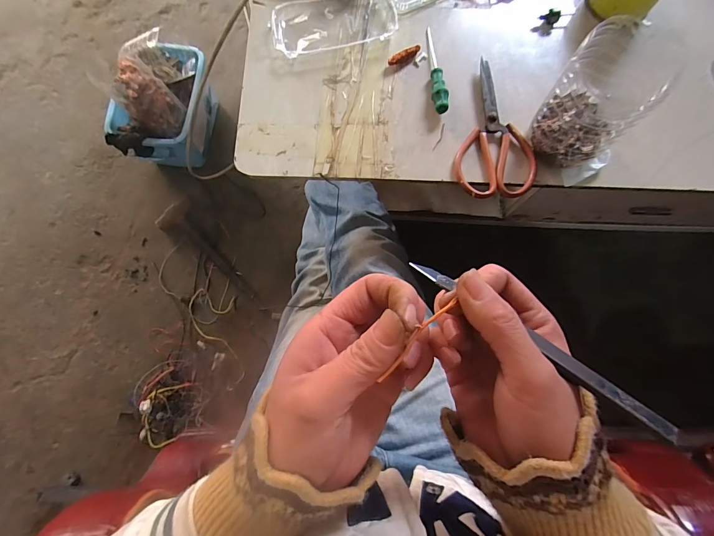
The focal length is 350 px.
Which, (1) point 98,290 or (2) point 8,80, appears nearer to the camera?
(1) point 98,290

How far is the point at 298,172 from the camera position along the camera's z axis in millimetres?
483

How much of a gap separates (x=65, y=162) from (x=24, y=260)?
0.282 m

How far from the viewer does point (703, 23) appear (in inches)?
19.81

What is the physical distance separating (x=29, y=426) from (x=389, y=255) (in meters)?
0.942

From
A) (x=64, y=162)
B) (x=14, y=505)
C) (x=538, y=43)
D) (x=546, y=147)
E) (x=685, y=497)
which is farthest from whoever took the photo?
(x=64, y=162)

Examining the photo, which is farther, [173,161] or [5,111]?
[5,111]

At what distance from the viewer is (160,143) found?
0.822m

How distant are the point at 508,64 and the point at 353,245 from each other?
342 millimetres

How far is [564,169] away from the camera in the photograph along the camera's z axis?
473 mm

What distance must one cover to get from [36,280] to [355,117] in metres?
0.941

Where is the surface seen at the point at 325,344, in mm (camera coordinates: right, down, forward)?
(-16, 40, 184)

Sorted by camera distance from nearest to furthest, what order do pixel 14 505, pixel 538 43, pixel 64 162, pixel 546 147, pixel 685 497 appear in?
pixel 685 497
pixel 546 147
pixel 538 43
pixel 14 505
pixel 64 162

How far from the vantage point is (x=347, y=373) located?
6.57 inches

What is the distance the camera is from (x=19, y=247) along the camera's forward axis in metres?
0.918

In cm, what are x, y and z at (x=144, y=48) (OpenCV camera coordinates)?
(-47.3, -48.7, 78.9)

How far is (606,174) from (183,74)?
89.8cm

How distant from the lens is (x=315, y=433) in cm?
16.0

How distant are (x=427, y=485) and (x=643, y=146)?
1.704 feet

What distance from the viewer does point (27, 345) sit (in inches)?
34.27

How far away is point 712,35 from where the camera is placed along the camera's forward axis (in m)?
0.498

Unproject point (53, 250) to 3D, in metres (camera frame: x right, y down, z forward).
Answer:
(-0.784, -0.044, 0.917)

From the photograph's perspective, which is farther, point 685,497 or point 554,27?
point 554,27
